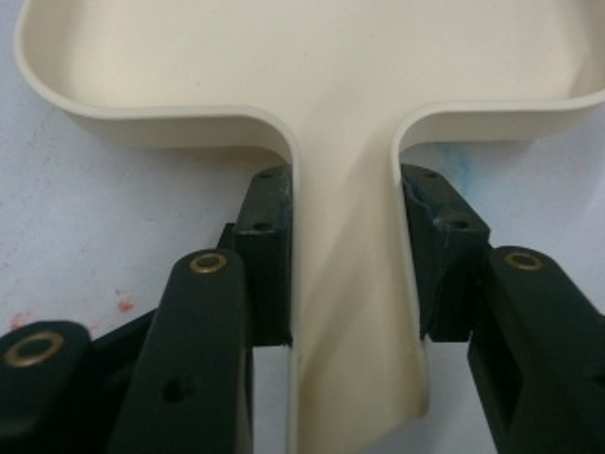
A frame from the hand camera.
Depth estimate for the spot at pixel 441,350, please. (in millimeters)
118 millimeters
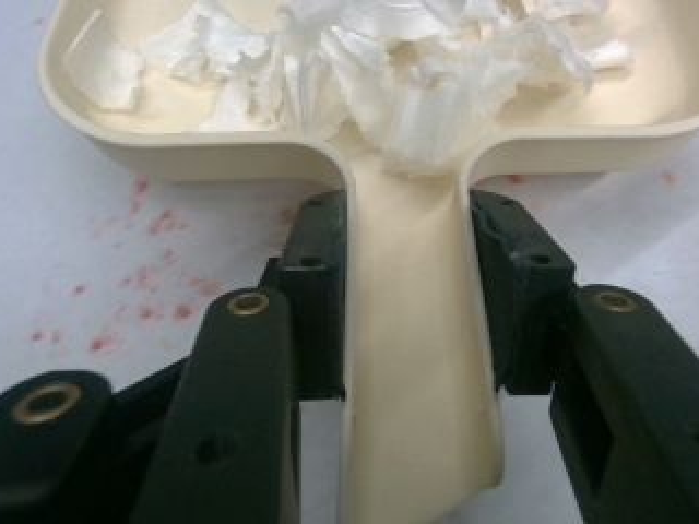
Depth estimate for the spot at pixel 499,36, please. (in millimeters)
123 millimeters
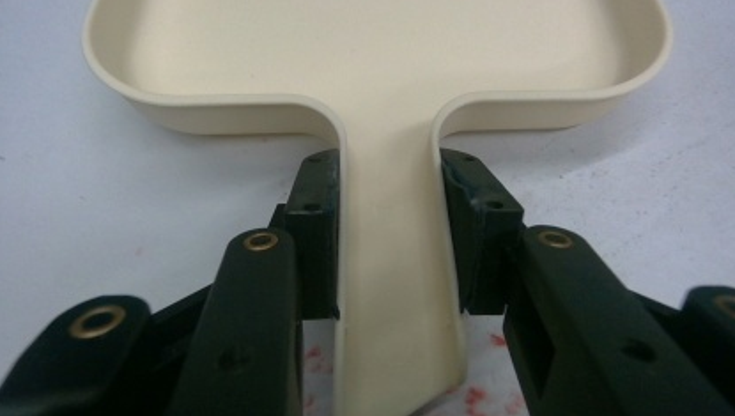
Depth estimate for the spot at pixel 6,119, please. (in millimeters)
132 millimeters
